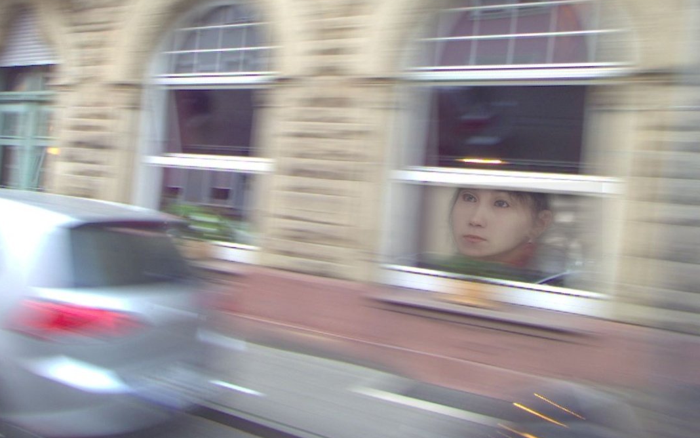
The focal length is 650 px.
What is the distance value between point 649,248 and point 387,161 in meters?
2.30

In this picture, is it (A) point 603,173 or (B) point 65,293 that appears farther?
(A) point 603,173

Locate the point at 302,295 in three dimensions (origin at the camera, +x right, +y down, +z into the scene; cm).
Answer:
(-48, 73, 637)

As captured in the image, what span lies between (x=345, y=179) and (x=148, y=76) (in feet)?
10.1

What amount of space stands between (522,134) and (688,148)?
37.8 feet

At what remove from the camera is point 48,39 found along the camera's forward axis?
8.26 metres

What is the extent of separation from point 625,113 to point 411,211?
7.17ft

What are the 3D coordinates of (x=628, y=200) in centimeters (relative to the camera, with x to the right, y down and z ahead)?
(216, -13, 532)

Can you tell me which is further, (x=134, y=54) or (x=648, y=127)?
(x=134, y=54)

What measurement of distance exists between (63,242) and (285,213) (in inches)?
134

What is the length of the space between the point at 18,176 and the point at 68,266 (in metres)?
6.77

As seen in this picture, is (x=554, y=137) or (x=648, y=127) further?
(x=554, y=137)

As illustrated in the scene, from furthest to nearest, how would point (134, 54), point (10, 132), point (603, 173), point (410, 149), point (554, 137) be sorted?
point (554, 137) → point (10, 132) → point (134, 54) → point (410, 149) → point (603, 173)

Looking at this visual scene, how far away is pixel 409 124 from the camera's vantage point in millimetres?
6470

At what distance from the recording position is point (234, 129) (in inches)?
650

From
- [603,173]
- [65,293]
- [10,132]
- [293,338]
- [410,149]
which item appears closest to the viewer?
[65,293]

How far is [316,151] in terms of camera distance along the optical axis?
6412mm

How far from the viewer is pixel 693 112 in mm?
5158

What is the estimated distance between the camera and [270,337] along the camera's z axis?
21.1 feet

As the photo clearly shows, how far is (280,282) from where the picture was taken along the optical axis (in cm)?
647

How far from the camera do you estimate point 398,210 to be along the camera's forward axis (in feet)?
21.0

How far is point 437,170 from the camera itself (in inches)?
261

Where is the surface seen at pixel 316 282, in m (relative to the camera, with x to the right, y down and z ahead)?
(-0.34, 0.60, 6.34)
